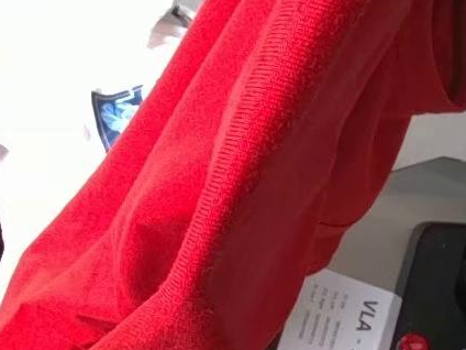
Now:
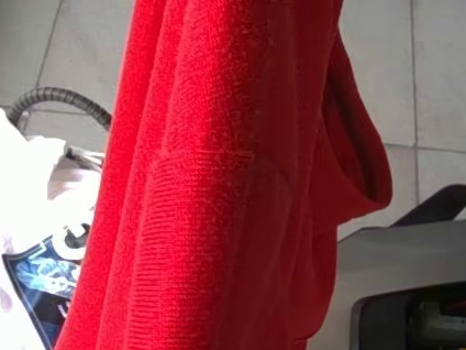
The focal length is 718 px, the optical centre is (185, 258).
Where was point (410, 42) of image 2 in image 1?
out of view
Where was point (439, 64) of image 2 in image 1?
out of view
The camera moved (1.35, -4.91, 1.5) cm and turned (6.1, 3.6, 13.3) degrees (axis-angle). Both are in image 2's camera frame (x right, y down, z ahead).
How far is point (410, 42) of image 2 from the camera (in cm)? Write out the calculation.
Match in image 1: out of view, so can't triangulate
Depth ≈ 119.0 cm
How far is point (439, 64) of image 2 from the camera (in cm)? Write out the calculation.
Match in image 1: out of view, so can't triangulate
Depth ≈ 116.6 cm
